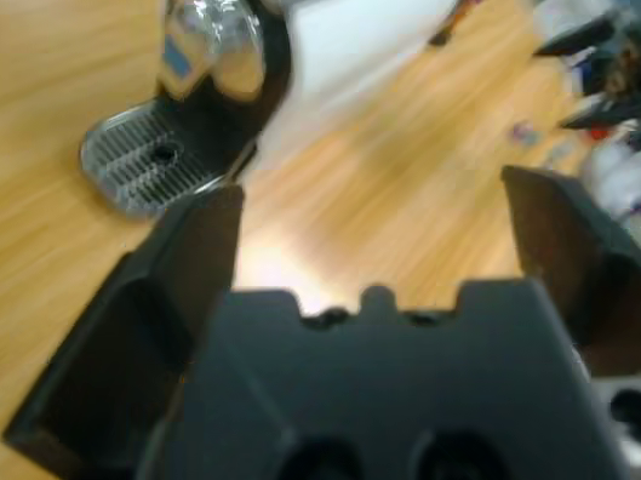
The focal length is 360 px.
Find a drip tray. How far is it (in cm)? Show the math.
Location: (138, 158)
Edge pixels: (109, 198), (182, 131)
Apparent size = sqrt((182 - 109)**2 + (198 - 131)**2) = 99 px
True size ~ 7.8 cm
Distance from the camera = focal length * true size / apparent size = 360 * 7.8 / 99 = 28.4 cm
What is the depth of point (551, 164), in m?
0.727
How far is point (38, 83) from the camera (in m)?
0.275
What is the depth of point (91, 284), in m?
0.265
